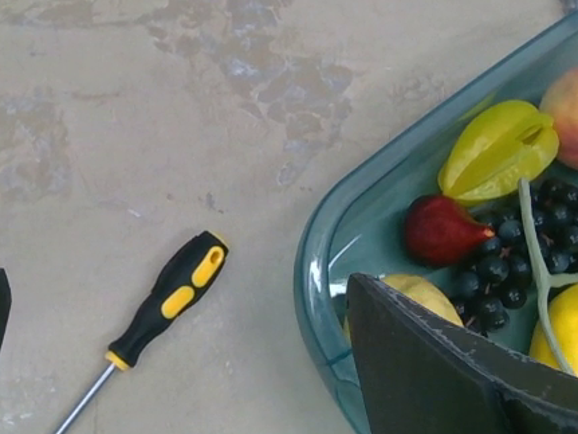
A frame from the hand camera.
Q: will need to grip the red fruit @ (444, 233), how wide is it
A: about 4.6 cm
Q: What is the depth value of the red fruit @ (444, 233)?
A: about 37.5 cm
